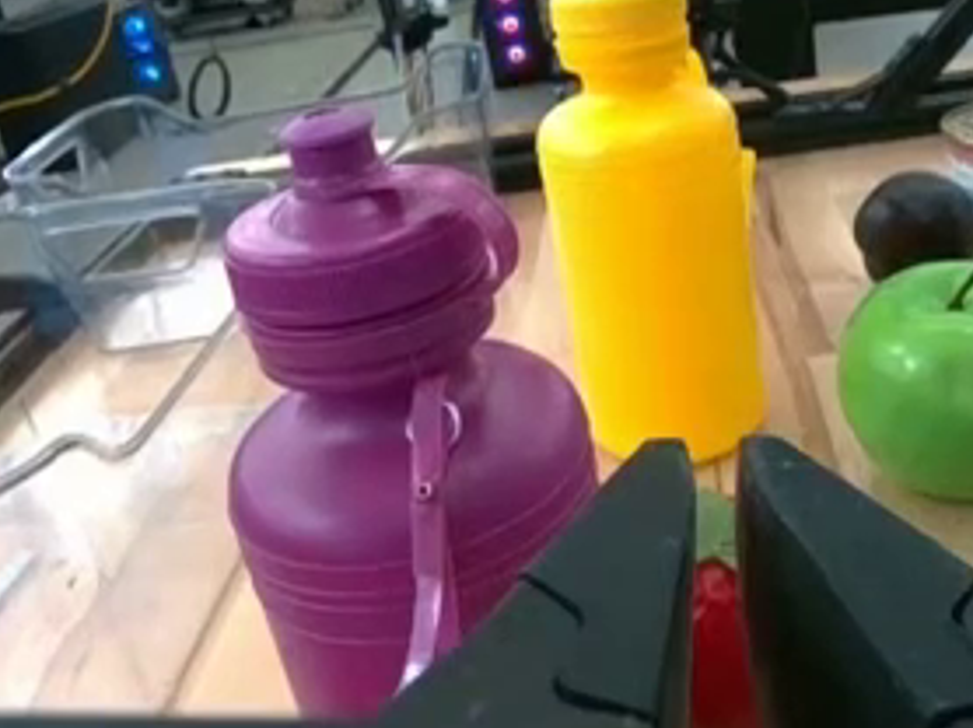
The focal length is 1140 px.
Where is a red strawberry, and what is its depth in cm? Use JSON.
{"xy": [722, 694], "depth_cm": 28.7}
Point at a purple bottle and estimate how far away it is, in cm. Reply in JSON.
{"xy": [411, 474], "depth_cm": 19.6}
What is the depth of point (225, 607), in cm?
40.0
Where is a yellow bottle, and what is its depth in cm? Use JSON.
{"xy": [645, 166], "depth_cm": 38.3}
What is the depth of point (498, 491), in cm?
20.0
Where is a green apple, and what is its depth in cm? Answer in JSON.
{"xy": [964, 362], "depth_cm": 35.9}
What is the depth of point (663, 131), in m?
0.380
